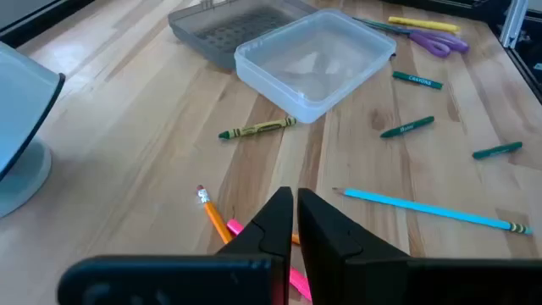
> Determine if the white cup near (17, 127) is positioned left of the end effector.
yes
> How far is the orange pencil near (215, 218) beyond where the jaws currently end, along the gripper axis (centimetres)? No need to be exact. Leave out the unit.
10
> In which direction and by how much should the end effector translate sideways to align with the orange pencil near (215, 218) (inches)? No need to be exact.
left by 2
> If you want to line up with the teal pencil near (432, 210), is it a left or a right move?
right
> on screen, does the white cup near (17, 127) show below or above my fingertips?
above
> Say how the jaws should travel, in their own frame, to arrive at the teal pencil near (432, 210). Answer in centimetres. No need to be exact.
right by 14, down by 8 and forward by 13
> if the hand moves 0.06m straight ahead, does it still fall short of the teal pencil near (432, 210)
yes
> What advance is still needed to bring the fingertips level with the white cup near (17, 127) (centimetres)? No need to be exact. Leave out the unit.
7
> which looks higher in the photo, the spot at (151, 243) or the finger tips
the finger tips
